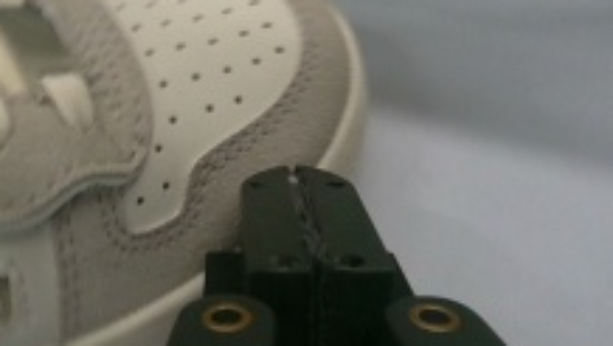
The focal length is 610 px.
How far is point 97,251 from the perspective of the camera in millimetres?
109

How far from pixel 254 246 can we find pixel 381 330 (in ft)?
0.065

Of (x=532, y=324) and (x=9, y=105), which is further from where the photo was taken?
(x=532, y=324)

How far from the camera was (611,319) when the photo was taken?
121 millimetres

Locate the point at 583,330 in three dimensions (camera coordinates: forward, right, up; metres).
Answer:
(0.120, 0.051, -0.030)

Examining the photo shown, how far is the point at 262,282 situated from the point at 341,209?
0.066ft

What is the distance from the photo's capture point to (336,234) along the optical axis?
0.084m

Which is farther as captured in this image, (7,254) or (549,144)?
(549,144)

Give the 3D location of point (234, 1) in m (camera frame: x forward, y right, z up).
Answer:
(0.113, -0.014, 0.032)

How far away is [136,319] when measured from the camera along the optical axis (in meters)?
0.096

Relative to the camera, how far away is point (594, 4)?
166 mm

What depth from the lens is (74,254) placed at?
0.353 ft

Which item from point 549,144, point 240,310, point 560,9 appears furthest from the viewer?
point 560,9

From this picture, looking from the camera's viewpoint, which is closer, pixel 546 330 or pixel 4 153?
pixel 4 153

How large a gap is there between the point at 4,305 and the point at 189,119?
0.134ft

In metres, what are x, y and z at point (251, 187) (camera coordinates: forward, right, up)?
(0.097, -0.009, -0.002)

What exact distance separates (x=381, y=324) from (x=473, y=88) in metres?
0.094

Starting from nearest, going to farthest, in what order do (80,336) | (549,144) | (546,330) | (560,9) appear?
(80,336) → (546,330) → (549,144) → (560,9)

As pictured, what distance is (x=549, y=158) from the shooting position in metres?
0.140

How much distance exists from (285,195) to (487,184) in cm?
6.1

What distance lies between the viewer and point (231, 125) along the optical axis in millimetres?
98

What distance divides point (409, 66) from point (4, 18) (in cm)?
9.8

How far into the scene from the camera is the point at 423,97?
0.152 metres
